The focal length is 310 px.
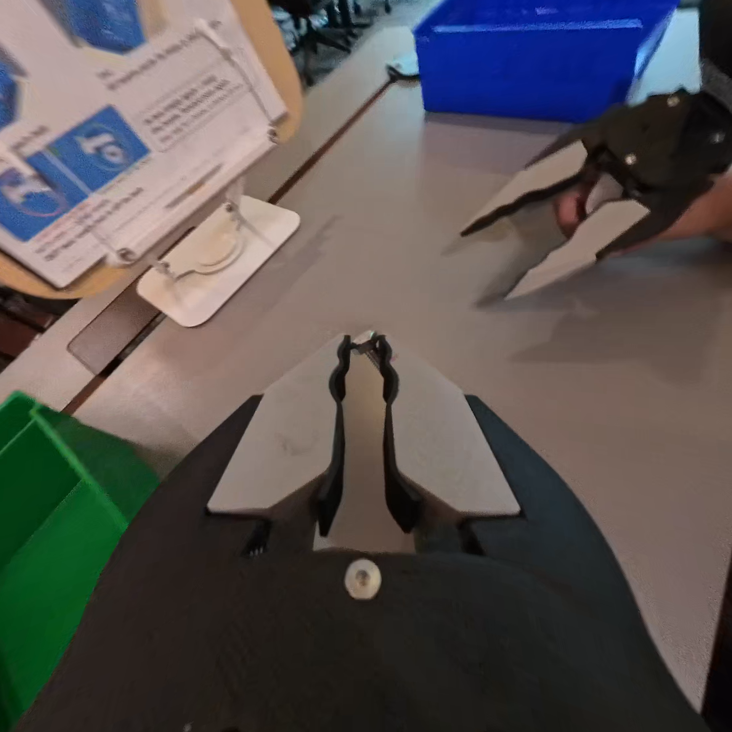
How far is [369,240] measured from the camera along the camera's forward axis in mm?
403

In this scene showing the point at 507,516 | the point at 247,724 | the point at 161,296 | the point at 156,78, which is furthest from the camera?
the point at 161,296

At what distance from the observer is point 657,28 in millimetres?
404

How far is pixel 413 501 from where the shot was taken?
6.9 cm

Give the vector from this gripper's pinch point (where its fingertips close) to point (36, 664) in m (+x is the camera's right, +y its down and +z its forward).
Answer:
(-0.270, 0.260, 0.100)

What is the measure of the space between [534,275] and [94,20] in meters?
0.383

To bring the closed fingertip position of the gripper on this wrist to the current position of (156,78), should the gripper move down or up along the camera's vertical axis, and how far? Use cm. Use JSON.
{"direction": "up", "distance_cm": 23.0}

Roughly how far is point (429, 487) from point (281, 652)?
38 millimetres

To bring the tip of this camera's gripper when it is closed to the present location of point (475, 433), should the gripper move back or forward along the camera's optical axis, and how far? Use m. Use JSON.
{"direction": "back", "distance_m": 0.071}

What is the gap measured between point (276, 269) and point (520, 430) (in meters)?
0.347

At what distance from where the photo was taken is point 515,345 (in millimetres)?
294

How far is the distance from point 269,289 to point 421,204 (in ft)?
0.763

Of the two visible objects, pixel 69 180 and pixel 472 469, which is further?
pixel 69 180

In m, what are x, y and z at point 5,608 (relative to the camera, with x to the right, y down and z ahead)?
(-0.328, 0.221, 0.279)

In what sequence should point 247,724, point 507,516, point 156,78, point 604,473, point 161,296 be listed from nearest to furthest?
1. point 247,724
2. point 507,516
3. point 604,473
4. point 156,78
5. point 161,296

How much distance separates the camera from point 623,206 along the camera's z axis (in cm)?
21.3

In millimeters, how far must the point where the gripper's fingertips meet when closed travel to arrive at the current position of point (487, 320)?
205

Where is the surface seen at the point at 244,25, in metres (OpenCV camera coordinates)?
(-0.114, -0.322, 0.290)

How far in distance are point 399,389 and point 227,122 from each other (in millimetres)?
355

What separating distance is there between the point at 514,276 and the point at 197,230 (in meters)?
0.468

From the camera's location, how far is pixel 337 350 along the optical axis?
0.118 m

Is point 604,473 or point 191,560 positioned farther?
point 604,473

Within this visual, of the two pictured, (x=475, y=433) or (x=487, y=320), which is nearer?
(x=475, y=433)

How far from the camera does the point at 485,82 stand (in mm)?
437

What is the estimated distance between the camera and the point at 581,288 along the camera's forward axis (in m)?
0.307

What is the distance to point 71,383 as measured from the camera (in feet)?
1.301

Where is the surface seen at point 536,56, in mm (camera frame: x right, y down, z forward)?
(213, -386, 383)
